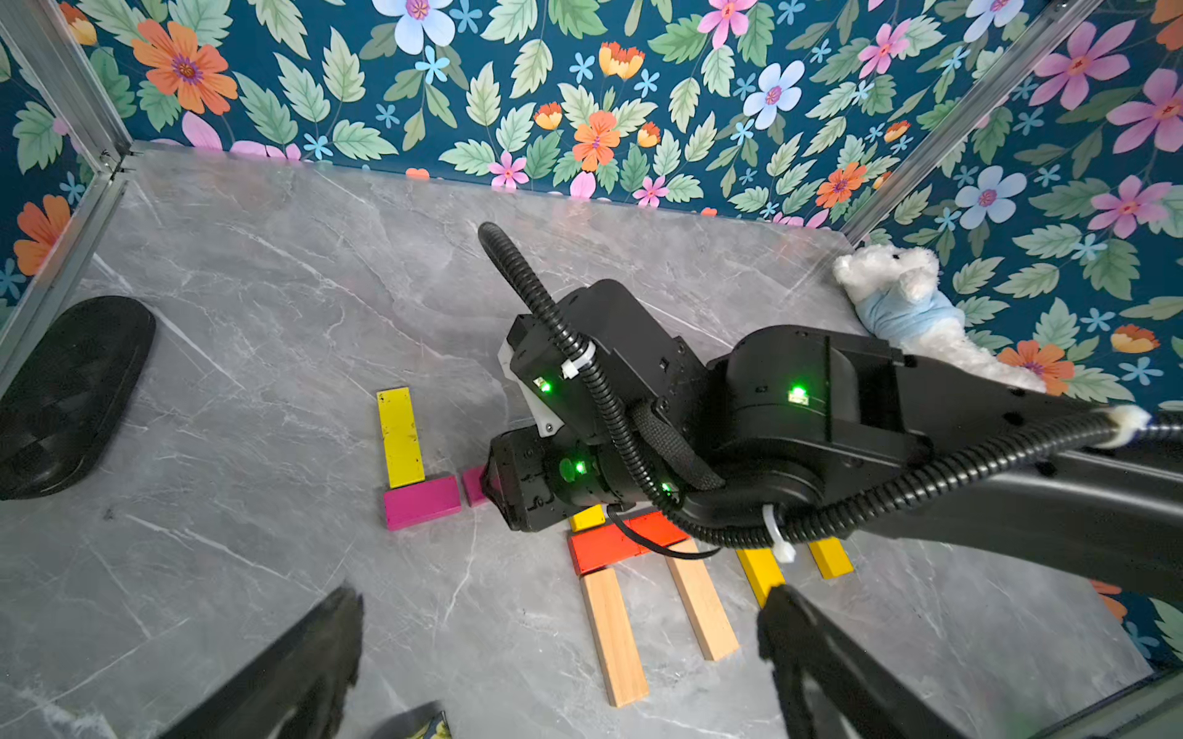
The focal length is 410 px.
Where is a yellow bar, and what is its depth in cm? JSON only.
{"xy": [400, 437], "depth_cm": 37.1}
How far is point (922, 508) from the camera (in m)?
0.15
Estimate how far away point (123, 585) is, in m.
0.28
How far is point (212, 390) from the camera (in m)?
0.36
